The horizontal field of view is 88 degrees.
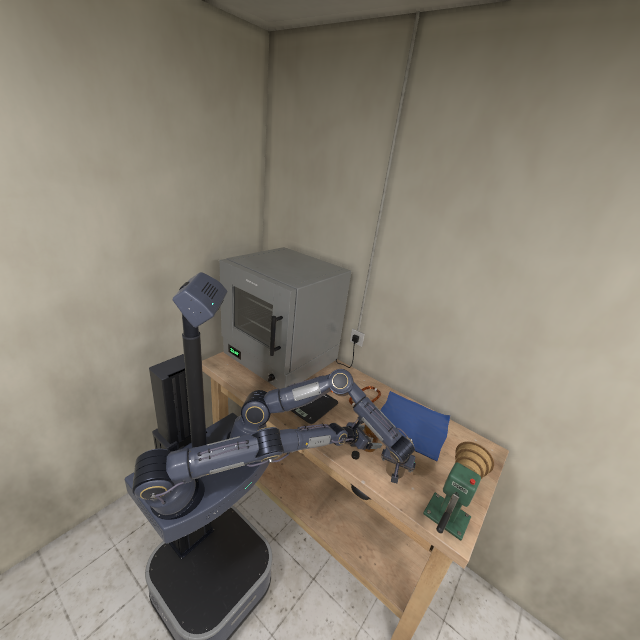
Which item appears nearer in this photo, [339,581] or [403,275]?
[403,275]

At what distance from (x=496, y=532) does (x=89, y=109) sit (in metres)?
2.612

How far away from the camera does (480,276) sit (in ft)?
4.527

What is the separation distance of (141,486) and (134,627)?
1148 mm

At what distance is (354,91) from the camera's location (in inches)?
58.36

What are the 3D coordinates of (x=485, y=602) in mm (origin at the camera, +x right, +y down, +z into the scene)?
(868, 1482, 1736)

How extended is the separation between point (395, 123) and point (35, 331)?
1734 mm

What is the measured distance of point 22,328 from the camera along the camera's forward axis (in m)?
1.319

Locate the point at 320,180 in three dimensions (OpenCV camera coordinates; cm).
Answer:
(0.3, -73.1, 173.3)

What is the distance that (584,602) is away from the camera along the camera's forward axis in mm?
1512

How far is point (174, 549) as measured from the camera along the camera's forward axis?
1.562 meters

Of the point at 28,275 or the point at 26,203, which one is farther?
the point at 28,275

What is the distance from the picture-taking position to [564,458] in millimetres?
1384

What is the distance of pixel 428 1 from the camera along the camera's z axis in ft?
3.773

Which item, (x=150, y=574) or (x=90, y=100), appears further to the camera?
(x=150, y=574)

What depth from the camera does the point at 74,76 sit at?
1167 mm

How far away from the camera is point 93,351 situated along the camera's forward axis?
156.7 centimetres

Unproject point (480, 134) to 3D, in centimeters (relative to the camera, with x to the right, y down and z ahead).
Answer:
(59.9, -69.2, 123.3)

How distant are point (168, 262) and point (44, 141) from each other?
2.150ft

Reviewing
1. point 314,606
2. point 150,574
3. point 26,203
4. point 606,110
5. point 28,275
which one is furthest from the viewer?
point 314,606

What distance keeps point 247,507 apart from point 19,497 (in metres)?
1.128

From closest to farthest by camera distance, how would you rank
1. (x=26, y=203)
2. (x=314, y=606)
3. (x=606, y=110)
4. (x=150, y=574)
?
(x=606, y=110)
(x=26, y=203)
(x=150, y=574)
(x=314, y=606)

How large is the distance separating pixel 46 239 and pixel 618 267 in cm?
205.9
